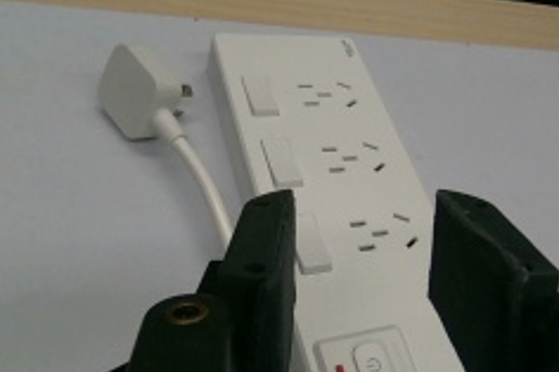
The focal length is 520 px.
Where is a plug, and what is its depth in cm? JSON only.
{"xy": [143, 93], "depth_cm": 23.8}
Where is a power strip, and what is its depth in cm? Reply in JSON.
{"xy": [313, 138], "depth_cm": 25.7}
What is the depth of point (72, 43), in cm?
28.0
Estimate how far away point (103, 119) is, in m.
0.26
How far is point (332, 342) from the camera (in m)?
0.20
